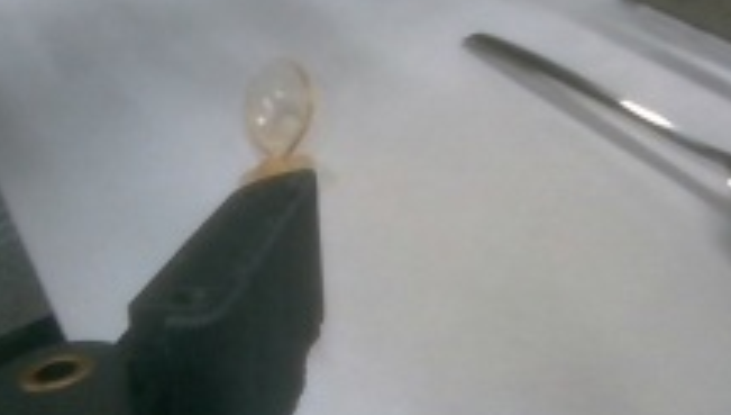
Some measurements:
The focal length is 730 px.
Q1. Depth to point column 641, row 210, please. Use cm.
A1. About 22.1 centimetres.

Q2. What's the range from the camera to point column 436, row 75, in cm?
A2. Depth: 29.2 centimetres.

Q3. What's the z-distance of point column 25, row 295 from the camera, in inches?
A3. Maybe 49.1 inches.

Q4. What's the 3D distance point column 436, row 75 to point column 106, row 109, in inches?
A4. It's about 5.7 inches.

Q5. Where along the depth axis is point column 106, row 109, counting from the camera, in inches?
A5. Close to 13.1 inches.

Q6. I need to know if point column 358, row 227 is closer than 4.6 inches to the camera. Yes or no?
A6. No

